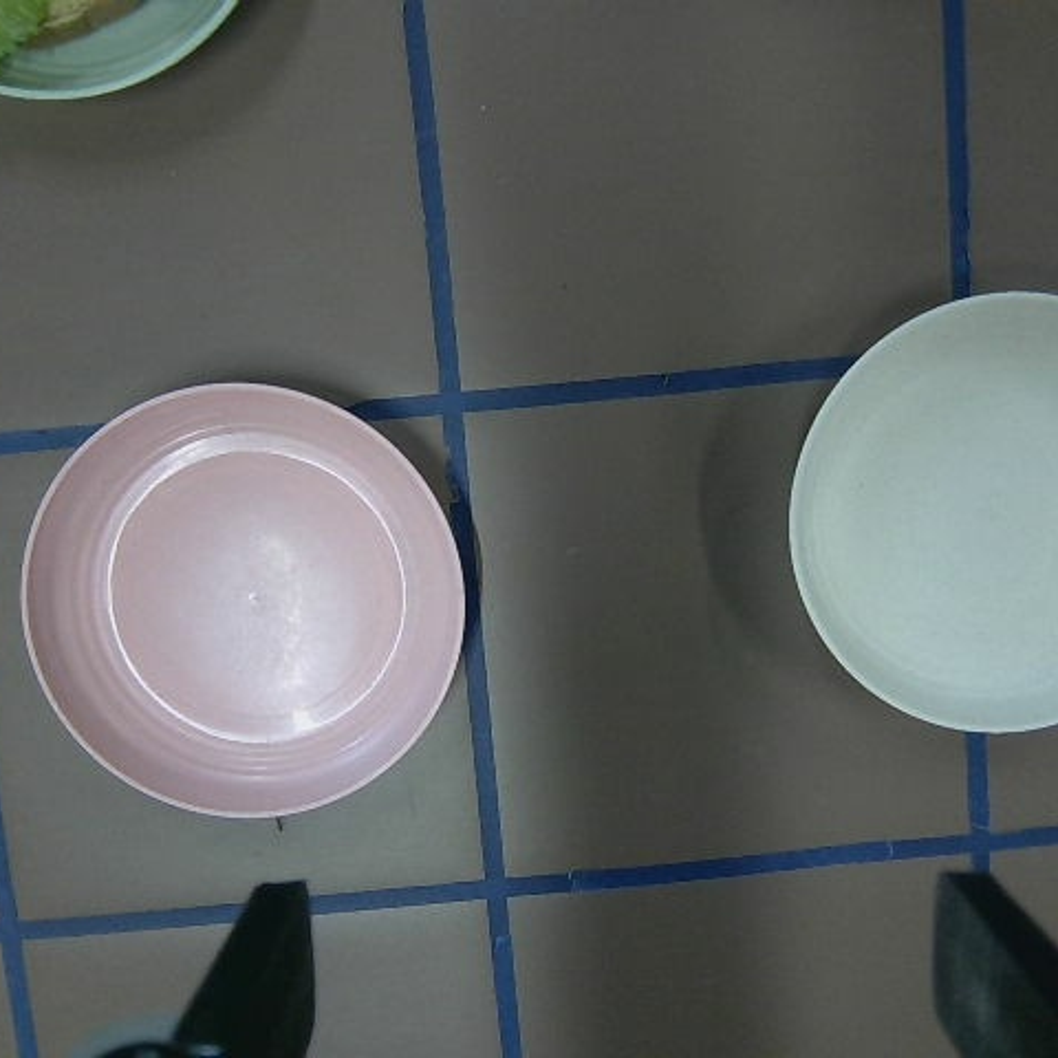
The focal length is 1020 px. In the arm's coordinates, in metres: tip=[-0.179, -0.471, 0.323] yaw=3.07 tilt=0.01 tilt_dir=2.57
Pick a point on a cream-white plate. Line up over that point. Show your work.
Cream-white plate: pixel (1006, 508)
Spot straight below the gripper: (556, 574)
Offset right in the image: about 0.214 m
Offset up in the image: about 0.031 m
Image right, in the arm's axes = (cos(yaw), sin(yaw)) = (cos(3.07), sin(3.07)) = (-0.997, 0.072)
Image up, in the arm's axes = (-sin(yaw), cos(yaw)) = (-0.072, -0.997)
Move = offset right * image right + offset up * image up = 0.214 * (-0.997, 0.072) + 0.031 * (-0.072, -0.997) = (-0.216, -0.015) m
Target = tip + move = (-0.179, -0.471) + (-0.216, -0.015) = (-0.395, -0.486) m
Distance to move = sqrt((-0.216)^2 + (-0.015)^2) = 0.217 m
Already lined up (within 0.02 m)? 0.217 >= 0.02, so no
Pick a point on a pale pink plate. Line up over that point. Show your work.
Pale pink plate: pixel (243, 598)
Spot straight below the gripper: (556, 574)
Offset right in the image: about -0.151 m
Offset up in the image: about -0.010 m
Image right, in the arm's axes = (cos(yaw), sin(yaw)) = (cos(3.07), sin(3.07)) = (-0.997, 0.072)
Image up, in the arm's axes = (-sin(yaw), cos(yaw)) = (-0.072, -0.997)
Move = offset right * image right + offset up * image up = -0.151 * (-0.997, 0.072) + (-0.010) * (-0.072, -0.997) = (0.151, -0.001) m
Target = tip + move = (-0.179, -0.471) + (0.151, -0.001) = (-0.028, -0.472) m
Distance to move = sqrt(0.151^2 + (-0.001)^2) = 0.151 m
Already lined up (within 0.02 m)? 0.151 >= 0.02, so no
